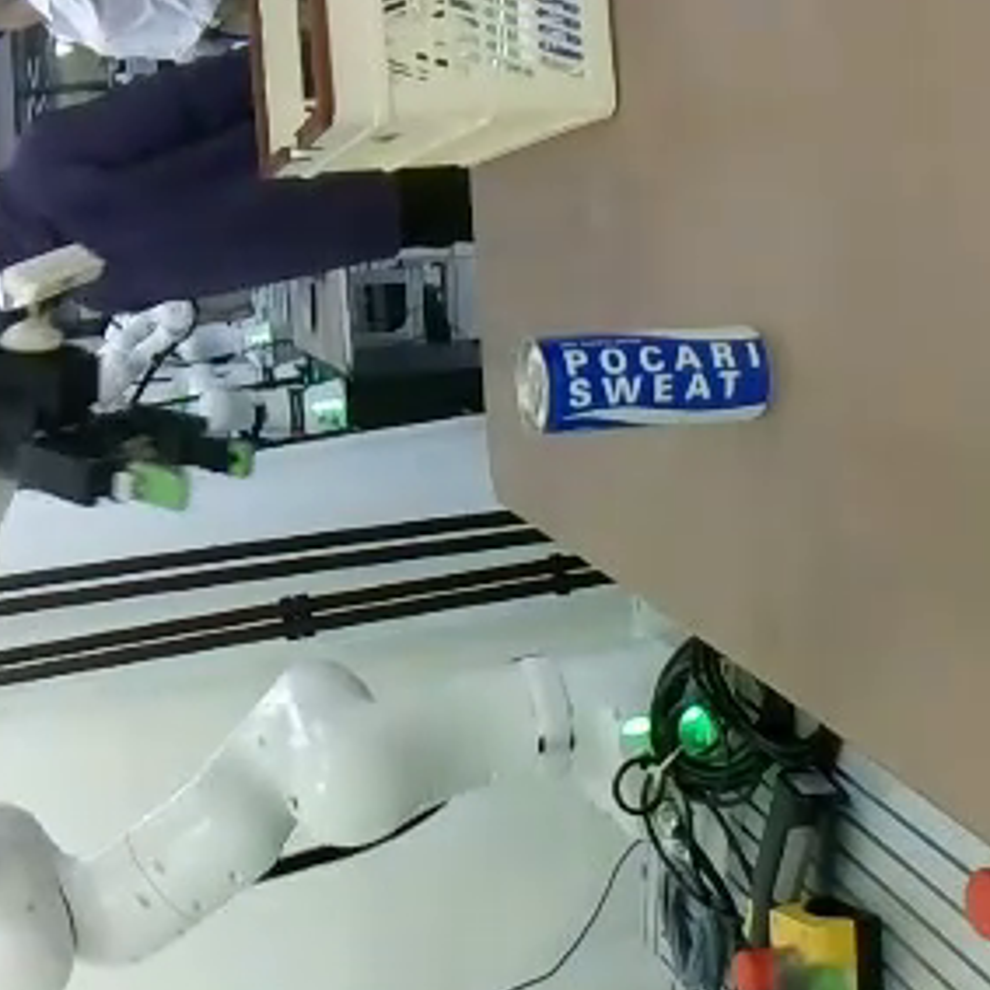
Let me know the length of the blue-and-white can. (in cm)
14.1
